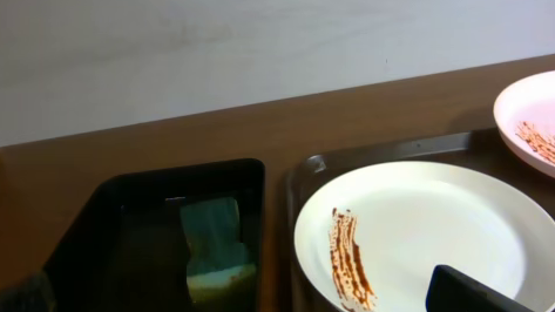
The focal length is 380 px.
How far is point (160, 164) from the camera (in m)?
0.51
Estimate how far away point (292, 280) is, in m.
0.28
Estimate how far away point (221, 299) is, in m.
0.29
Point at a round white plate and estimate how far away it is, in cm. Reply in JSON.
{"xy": [442, 216], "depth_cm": 32.3}
